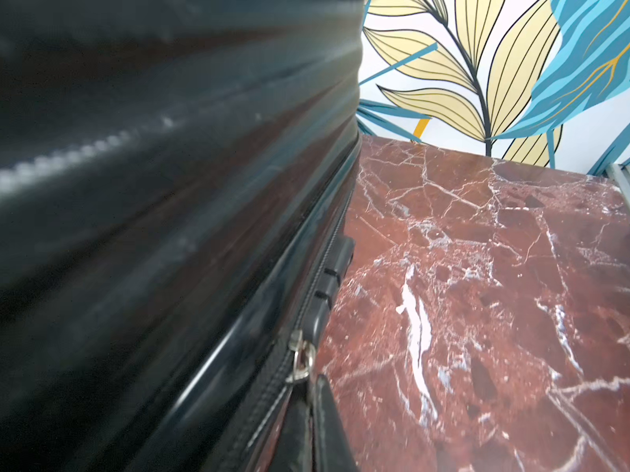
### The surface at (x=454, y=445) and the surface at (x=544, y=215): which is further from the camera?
surface at (x=544, y=215)

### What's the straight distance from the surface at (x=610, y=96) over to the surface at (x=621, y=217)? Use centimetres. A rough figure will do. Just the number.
18

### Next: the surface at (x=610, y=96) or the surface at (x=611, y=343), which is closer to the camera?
surface at (x=611, y=343)

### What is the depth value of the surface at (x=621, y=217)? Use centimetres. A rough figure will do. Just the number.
32

